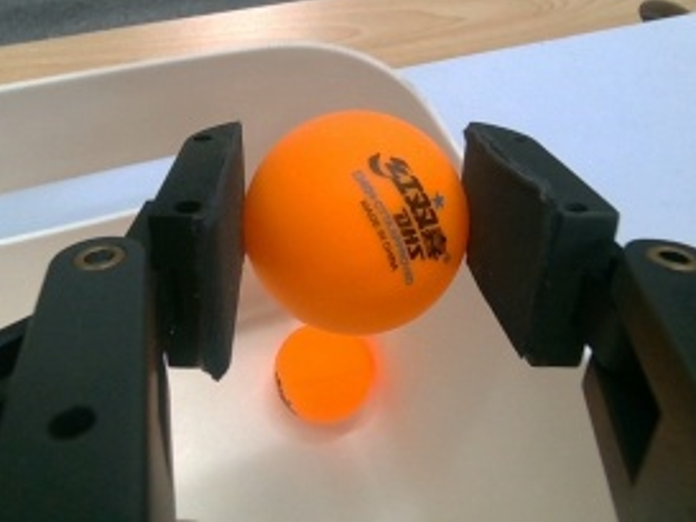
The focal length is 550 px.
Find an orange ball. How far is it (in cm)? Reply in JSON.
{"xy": [358, 240], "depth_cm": 9.8}
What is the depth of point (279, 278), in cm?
10.6
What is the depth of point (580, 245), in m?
0.08
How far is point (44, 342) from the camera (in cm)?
6.1
